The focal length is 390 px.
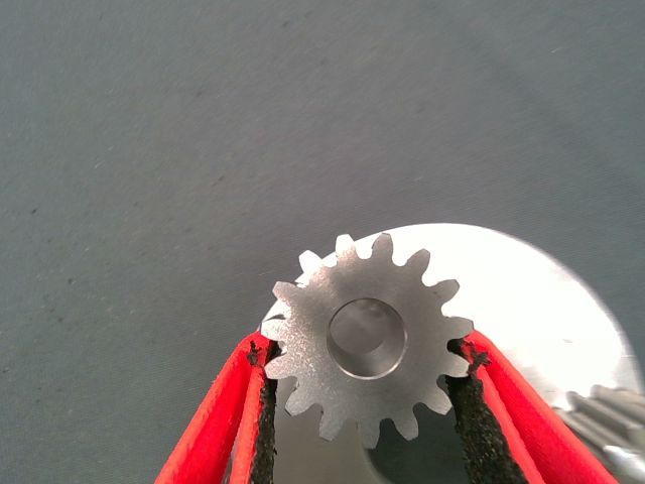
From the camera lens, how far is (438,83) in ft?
0.46

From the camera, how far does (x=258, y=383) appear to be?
74mm

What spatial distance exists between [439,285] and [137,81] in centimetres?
12.8

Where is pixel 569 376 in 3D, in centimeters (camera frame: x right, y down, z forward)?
(8.1, 4.7, 12.8)

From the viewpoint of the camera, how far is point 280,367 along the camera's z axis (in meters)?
0.07

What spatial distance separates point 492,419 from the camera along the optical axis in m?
0.07

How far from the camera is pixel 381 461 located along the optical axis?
13.0 centimetres

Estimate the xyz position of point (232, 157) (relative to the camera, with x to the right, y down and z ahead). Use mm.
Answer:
(-34, -28, 138)

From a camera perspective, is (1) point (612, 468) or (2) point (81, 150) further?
(2) point (81, 150)

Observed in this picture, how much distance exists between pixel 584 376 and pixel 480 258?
5.2 centimetres

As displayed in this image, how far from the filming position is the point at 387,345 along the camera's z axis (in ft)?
0.27

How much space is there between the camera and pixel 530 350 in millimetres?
128

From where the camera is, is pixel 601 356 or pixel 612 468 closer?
pixel 612 468

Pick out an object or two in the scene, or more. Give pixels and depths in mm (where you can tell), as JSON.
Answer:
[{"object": "round silvery base plate", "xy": [544, 313], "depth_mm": 130}, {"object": "star-faced gear", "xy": [610, 413], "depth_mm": 118}, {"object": "larger gear", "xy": [368, 338]}]

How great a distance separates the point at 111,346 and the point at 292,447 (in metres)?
0.07

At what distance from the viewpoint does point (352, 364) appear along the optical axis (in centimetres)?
7.9

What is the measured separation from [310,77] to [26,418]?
15.6 cm
